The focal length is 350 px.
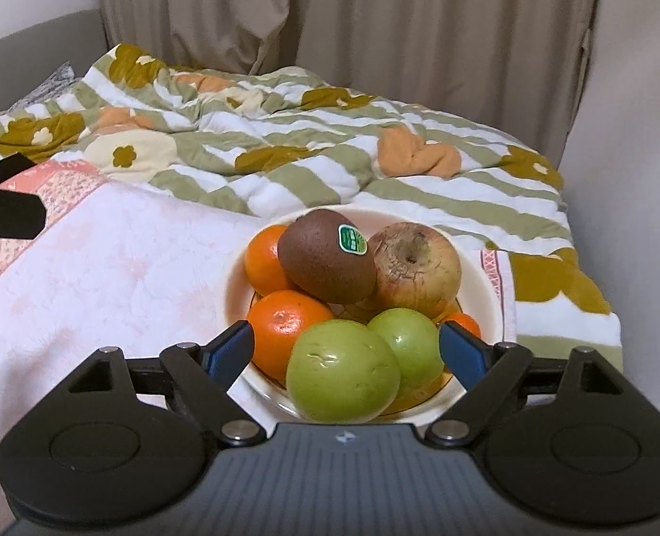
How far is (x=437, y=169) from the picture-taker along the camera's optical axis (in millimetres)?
799

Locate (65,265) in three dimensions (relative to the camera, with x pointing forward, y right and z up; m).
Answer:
(0.278, -0.257, -0.003)

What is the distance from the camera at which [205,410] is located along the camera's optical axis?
2.60 inches

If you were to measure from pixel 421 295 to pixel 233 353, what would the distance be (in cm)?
13.9

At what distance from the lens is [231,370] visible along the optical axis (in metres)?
0.113

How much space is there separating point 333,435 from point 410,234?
19.5 cm

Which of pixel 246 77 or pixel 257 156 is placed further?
pixel 246 77

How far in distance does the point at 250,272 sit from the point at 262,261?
14 millimetres

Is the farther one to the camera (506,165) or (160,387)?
(506,165)

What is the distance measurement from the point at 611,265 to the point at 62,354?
994 millimetres

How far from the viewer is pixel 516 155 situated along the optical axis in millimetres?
888

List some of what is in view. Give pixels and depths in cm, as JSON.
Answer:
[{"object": "brown kiwi", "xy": [324, 263], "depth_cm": 20.5}, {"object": "wrinkled apple", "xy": [416, 268], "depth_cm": 22.5}, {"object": "white bowl", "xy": [492, 291], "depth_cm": 25.0}, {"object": "small green fruit", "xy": [409, 336], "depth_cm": 19.7}, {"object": "large green apple", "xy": [341, 373], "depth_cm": 15.7}]

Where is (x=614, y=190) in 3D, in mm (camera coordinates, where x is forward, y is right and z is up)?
(687, 729, 185)

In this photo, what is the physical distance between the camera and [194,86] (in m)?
0.993

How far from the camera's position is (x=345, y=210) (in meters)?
0.310

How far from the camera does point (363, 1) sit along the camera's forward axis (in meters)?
1.041

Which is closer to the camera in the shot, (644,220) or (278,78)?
(644,220)

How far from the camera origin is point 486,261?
1.111 feet
